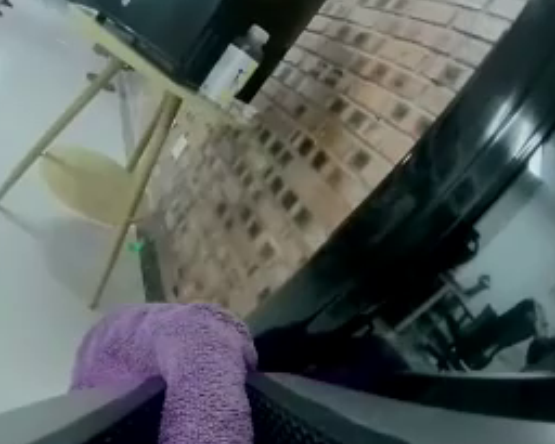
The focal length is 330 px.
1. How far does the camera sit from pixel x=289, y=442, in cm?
Roughly 8.0 cm from the viewpoint.
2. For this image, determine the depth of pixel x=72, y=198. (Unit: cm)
Around 79.6 cm.
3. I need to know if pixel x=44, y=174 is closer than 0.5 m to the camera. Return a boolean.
false
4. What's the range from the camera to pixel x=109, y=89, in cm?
Approximately 249.0 cm.
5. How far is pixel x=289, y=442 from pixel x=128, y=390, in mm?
roughly 47 mm
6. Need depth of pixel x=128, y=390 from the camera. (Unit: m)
0.084 m or so.
